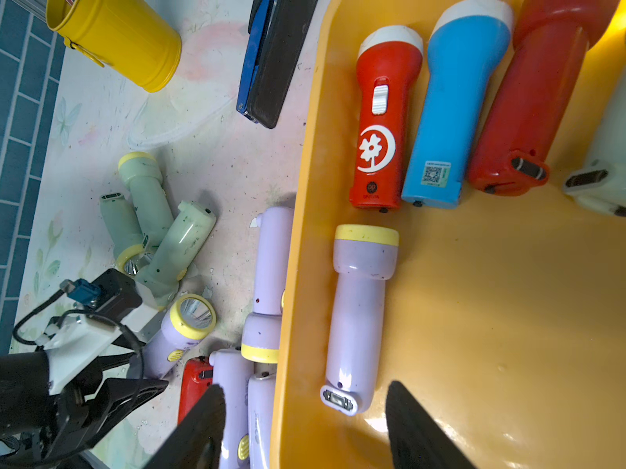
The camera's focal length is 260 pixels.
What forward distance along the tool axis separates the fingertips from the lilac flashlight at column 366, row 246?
around 0.094 meters
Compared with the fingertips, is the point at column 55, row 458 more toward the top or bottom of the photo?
bottom
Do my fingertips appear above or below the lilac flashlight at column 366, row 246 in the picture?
below
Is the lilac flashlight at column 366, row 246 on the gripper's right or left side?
right
